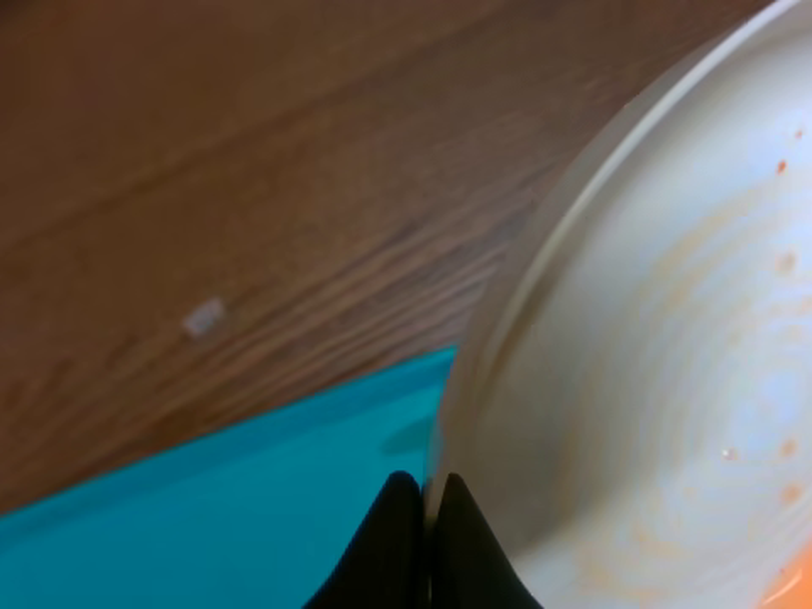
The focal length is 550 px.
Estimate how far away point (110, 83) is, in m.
0.350
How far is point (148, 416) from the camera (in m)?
0.317
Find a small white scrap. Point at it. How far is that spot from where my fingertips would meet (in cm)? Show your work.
Where the fingertips would meet: at (420, 501), depth: about 9.5 cm
Small white scrap: at (207, 315), depth: about 31.8 cm
Forward = object depth - fingertip depth = 31.8 - 9.5 = 22.3 cm
Right of the fingertips: about -12.6 cm
Down from the fingertips: about -2.9 cm
Distance = sqrt(forward^2 + right^2 + down^2) = sqrt(22.3^2 + (-12.6)^2 + (-2.9)^2) = 25.8 cm
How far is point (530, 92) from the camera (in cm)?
30.0
